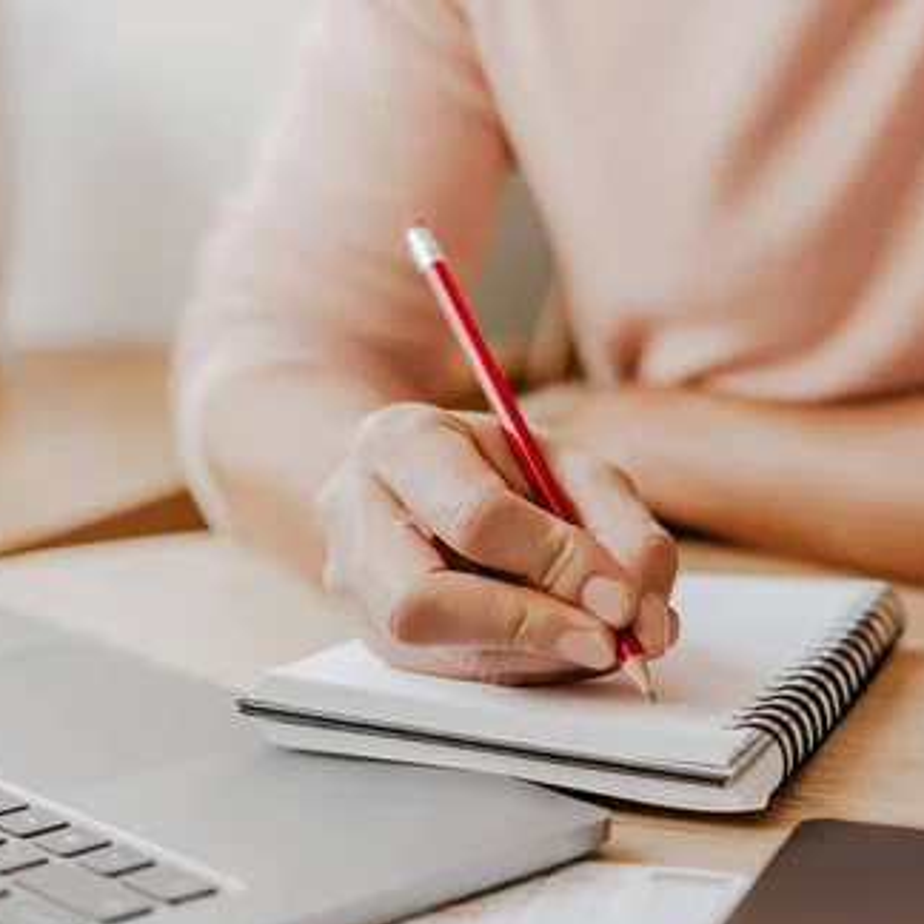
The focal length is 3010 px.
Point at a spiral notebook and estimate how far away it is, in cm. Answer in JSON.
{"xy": [606, 728], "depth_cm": 83.6}
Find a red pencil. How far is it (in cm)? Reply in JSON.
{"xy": [511, 420], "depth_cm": 92.9}
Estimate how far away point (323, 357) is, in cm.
120.1
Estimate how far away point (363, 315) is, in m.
1.230
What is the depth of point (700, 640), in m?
0.920
